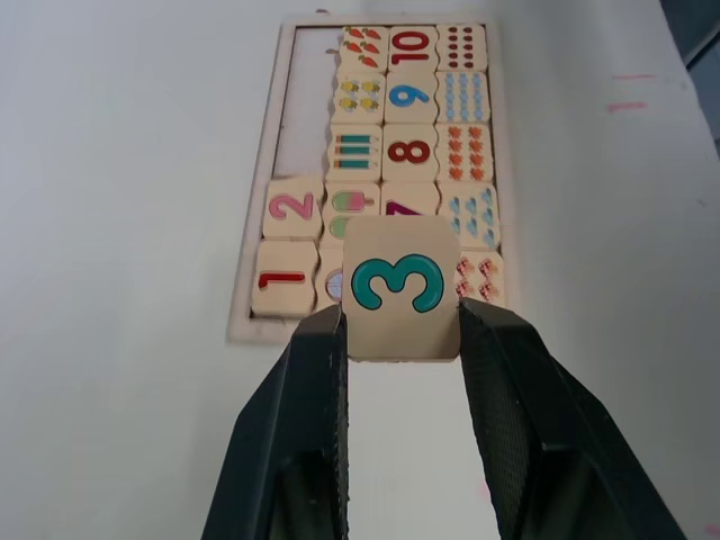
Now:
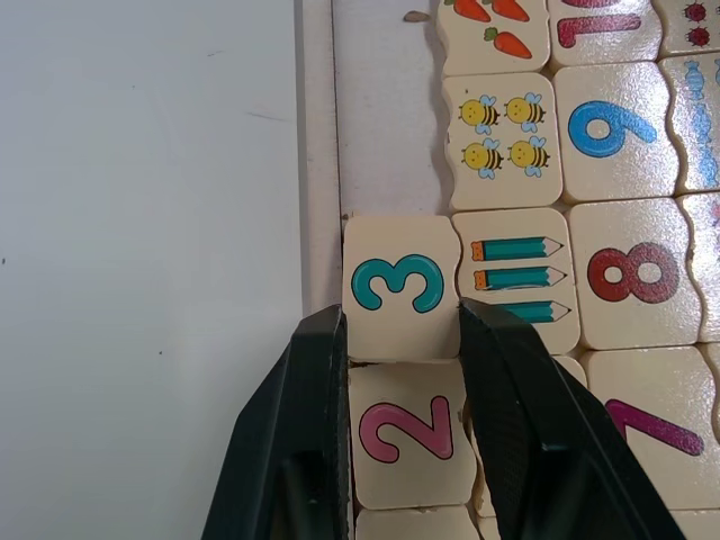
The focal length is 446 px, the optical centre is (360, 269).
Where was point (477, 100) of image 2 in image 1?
[350, 81]
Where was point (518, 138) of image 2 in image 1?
[365, 97]
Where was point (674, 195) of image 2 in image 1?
[433, 123]
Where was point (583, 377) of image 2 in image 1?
[377, 189]
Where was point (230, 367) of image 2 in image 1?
[214, 180]
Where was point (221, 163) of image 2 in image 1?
[227, 100]
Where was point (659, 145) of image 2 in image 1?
[430, 103]
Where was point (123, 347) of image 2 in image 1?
[164, 170]
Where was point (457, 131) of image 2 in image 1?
[338, 93]
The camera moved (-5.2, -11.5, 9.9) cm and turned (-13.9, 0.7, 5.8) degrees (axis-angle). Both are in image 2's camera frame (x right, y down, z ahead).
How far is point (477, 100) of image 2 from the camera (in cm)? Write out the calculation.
Same point in image 1: (350, 81)
Lens distortion: small
With the camera's turn undone = (350, 81) rotated by (13.9, -0.7, -5.8) degrees = (315, -61)
Parallax in x = 315 - 477 = -162 px
Pixels from centre = 315 - 360 = -45 px
Depth = (focal length * move right - pixels from centre * move ahead) / parallax = (446 * (-5.2) - (-45) * 9.9) / (-162) = (-2319.2 - (-445.5)) / (-162) = -1873.7 / (-162) = 11.6 cm
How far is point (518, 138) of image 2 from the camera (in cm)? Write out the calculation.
Same point in image 1: (365, 97)
Lens distortion: small
With the camera's turn undone = (365, 97) rotated by (13.9, -0.7, -5.8) degrees = (334, -42)
Parallax in x = 334 - 518 = -184 px
Pixels from centre = 334 - 360 = -26 px
Depth = (focal length * move right - pixels from centre * move ahead) / parallax = (446 * (-5.2) - (-26) * 9.9) / (-184) = (-2319.2 - (-257.4)) / (-184) = -2061.8 / (-184) = 11.2 cm
